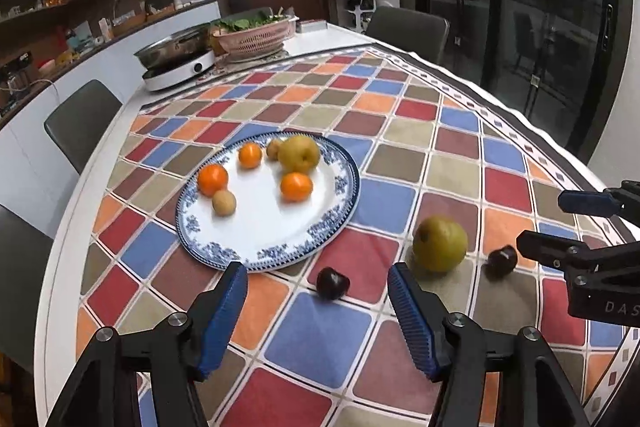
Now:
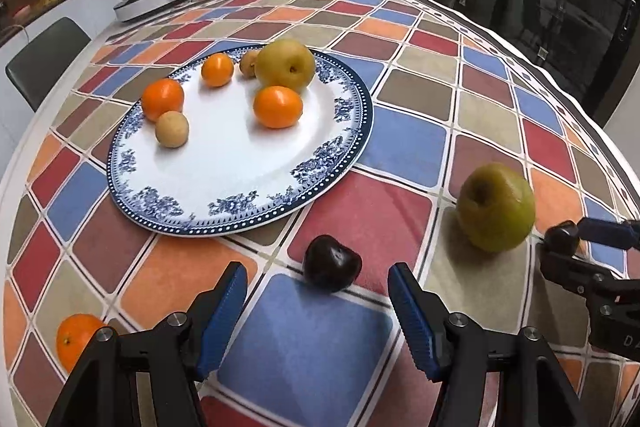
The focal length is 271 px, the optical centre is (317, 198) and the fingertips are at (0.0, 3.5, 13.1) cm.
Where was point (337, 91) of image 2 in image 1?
[336, 170]
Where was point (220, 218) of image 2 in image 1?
[265, 261]
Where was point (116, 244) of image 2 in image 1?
[192, 280]
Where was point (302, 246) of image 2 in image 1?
[315, 275]
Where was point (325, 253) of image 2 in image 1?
[327, 277]
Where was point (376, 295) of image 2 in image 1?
[361, 303]
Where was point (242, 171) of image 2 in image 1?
[275, 231]
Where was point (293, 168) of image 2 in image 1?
[308, 228]
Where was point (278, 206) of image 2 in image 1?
[300, 252]
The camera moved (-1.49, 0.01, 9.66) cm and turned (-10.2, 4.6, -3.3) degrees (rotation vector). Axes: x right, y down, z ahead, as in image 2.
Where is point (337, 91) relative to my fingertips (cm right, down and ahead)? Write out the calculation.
Match in image 1: (336, 170)
Lens distortion: too large to triangulate
Depth by eye ≈ 20.4 cm
Right of the camera ≈ 1.6 cm
Down from the camera ≈ -8.5 cm
From the fingertips = (right, down, depth) − fingertips = (1.6, -8.5, 20.4) − (0.0, 3.5, 13.1) = (1.6, -12.0, 7.3) cm
If I closed now, would that point be between the fingertips? no
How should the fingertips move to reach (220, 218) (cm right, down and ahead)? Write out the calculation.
Match in image 1: (265, 261)
Lens distortion: too large to triangulate
Depth by eye ≈ 14.0 cm
Right of the camera ≈ -5.3 cm
Down from the camera ≈ 1.1 cm
From the fingertips = (right, down, depth) − fingertips = (-5.3, 1.1, 14.0) − (0.0, 3.5, 13.1) = (-5.3, -2.4, 0.9) cm
If I closed now, would that point be between the fingertips? no
